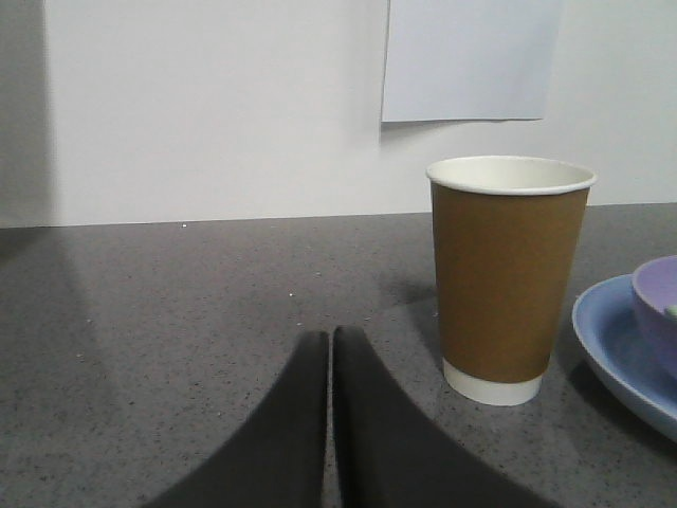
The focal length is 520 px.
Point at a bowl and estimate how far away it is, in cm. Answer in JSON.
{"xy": [654, 279], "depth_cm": 31.7}
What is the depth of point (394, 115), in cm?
60.2
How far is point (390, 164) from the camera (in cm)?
63.5
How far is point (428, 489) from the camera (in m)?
0.061
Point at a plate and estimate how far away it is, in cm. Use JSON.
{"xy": [624, 362], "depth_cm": 31.1}
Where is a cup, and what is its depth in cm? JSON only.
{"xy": [506, 212], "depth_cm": 25.7}
